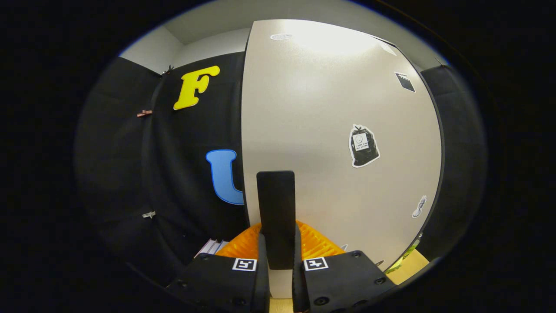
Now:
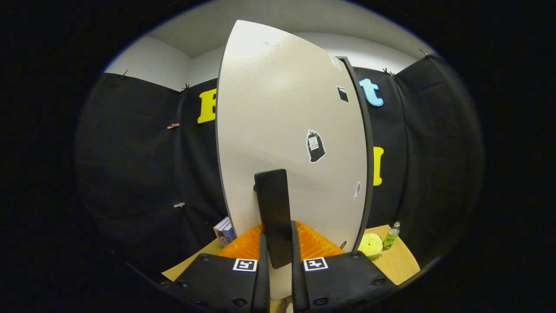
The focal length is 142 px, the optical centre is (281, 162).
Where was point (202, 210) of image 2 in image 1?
[177, 221]
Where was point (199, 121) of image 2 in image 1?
[175, 107]
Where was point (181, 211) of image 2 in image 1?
[152, 223]
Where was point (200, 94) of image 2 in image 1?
[183, 76]
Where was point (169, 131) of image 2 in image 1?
[138, 120]
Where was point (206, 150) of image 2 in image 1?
[180, 145]
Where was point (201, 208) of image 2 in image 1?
[175, 219]
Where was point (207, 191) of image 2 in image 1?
[181, 198]
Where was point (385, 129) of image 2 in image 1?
hidden
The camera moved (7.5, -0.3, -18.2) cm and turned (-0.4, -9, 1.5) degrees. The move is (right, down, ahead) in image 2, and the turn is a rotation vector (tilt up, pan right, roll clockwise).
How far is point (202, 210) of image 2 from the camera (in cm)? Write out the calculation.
Same point in image 1: (177, 221)
Lens distortion: too large to triangulate
Depth ≈ 85.9 cm
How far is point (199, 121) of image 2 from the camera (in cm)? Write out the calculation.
Same point in image 1: (175, 107)
Lens distortion: too large to triangulate
Depth ≈ 83.1 cm
